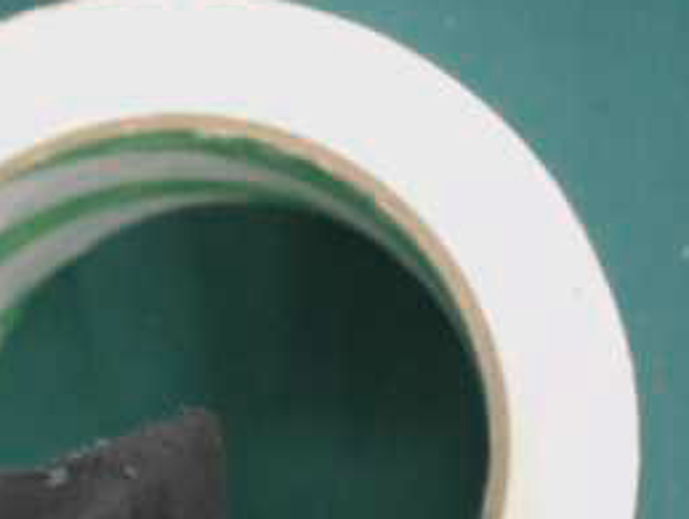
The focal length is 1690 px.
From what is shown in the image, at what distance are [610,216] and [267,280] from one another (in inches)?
2.08

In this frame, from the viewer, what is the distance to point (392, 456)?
0.250 m

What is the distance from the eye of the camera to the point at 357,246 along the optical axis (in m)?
0.255

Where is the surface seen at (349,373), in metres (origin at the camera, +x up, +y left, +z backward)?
(-0.017, -0.001, -0.252)

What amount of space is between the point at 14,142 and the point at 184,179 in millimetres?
31

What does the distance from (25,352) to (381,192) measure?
0.072 m

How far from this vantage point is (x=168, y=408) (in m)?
0.251

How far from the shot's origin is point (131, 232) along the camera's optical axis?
256mm

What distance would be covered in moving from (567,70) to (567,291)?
0.217 ft

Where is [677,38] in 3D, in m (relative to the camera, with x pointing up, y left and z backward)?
(0.034, -0.052, -0.263)

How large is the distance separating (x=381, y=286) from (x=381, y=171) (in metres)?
0.047

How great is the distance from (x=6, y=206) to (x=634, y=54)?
0.101 m

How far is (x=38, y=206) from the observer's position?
0.745 feet

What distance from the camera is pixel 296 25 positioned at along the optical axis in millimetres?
212

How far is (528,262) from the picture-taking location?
0.206m

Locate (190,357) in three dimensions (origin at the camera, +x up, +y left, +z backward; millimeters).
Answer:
(-15, 23, -253)

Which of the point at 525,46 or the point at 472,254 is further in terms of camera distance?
the point at 525,46

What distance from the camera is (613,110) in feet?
0.854

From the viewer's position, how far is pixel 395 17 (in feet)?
0.866
